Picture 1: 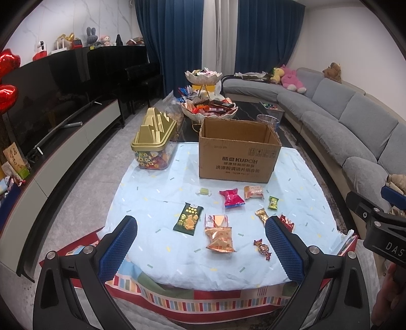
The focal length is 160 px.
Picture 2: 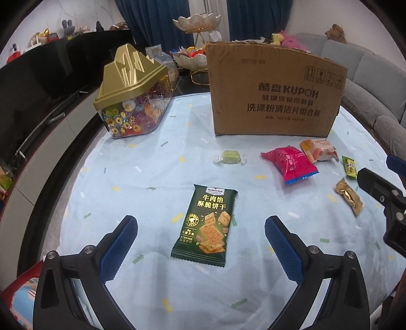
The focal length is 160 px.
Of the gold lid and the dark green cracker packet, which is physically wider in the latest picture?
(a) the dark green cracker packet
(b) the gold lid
b

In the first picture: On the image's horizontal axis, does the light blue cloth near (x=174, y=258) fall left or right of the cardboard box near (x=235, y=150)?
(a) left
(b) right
a

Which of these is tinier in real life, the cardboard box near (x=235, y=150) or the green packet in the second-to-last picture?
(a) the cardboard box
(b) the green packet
b

